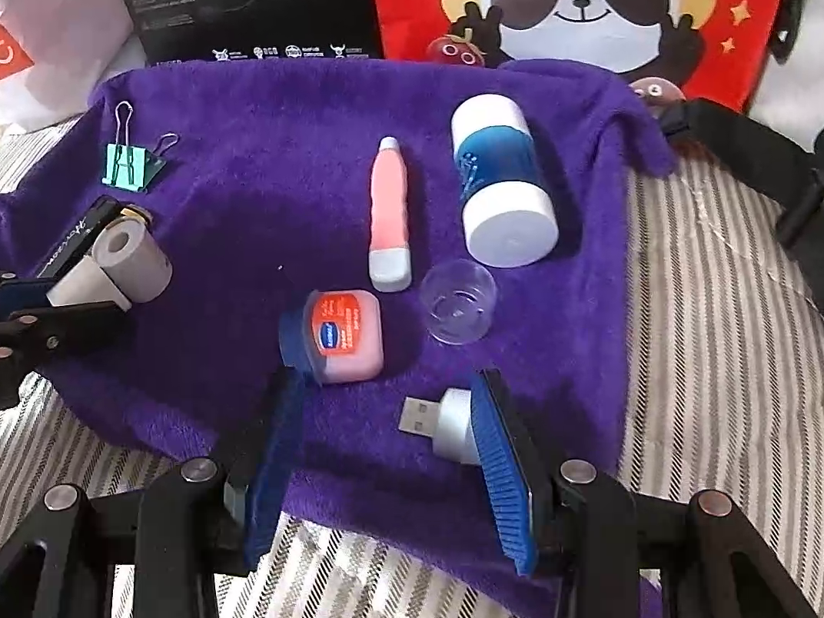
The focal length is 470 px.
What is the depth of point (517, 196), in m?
0.165
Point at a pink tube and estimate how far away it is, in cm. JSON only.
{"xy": [391, 215], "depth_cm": 19.9}
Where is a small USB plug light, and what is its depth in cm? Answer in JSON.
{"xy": [445, 417], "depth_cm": 13.6}
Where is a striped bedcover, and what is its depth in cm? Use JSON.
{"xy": [763, 430], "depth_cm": 13.2}
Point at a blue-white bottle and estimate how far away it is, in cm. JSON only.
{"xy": [501, 184], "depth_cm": 17.0}
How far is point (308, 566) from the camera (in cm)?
13.2
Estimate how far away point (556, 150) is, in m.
0.213
